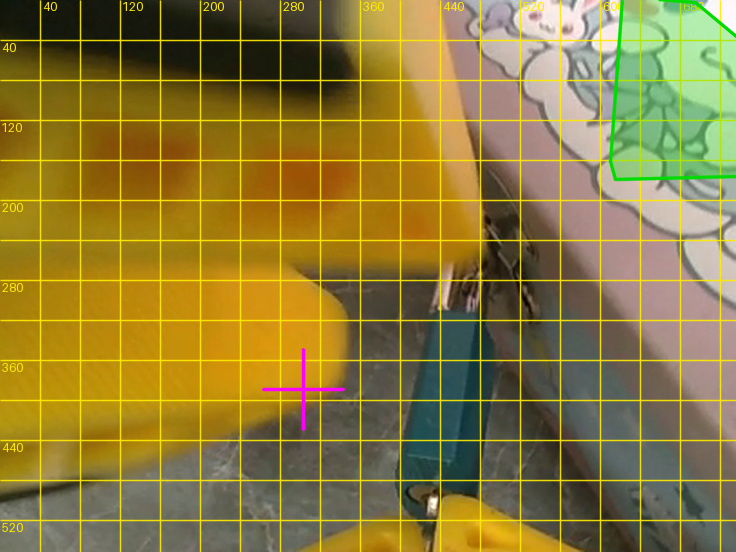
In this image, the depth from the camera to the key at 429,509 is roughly 9 centimeters.
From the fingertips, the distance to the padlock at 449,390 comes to 2 centimeters.
